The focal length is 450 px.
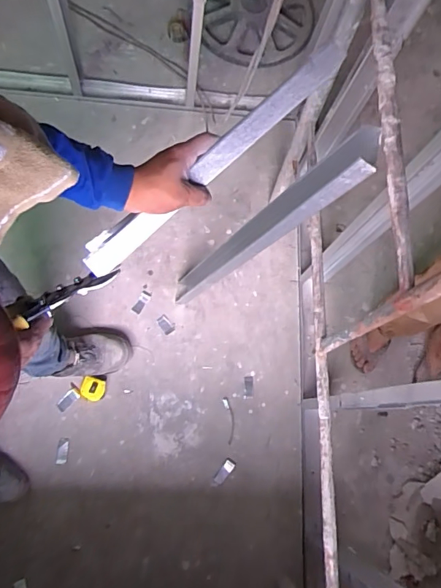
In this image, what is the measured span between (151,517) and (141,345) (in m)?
0.510

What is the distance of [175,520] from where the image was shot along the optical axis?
132.6 centimetres

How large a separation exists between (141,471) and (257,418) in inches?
15.02

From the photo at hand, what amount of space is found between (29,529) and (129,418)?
1.463 ft

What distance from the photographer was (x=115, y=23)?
5.462 feet

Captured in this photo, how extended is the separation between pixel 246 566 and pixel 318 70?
1257mm

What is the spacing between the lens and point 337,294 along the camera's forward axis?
4.834 ft

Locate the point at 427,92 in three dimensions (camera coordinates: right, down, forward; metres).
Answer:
(0.770, -0.746, 1.717)

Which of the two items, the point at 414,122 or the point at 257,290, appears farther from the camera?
the point at 414,122

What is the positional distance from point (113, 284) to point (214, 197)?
45.5cm

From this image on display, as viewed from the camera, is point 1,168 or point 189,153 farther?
point 189,153

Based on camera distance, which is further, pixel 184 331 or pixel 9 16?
pixel 9 16

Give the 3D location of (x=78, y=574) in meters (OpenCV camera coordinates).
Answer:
(-0.427, 0.846, 1.328)

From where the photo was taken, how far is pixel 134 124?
160.3 cm

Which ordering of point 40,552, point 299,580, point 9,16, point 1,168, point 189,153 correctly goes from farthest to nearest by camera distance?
point 9,16, point 40,552, point 299,580, point 189,153, point 1,168

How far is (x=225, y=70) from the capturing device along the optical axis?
165.1 centimetres

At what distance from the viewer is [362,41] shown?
113.1 centimetres

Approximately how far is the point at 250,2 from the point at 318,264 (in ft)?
3.932

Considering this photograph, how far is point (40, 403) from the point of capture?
53.82 inches

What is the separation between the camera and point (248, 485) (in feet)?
4.358

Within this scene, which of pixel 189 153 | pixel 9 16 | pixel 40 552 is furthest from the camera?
pixel 9 16

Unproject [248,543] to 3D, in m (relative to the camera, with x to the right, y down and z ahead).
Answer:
(0.079, 0.720, 1.288)

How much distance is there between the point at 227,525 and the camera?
1325 mm
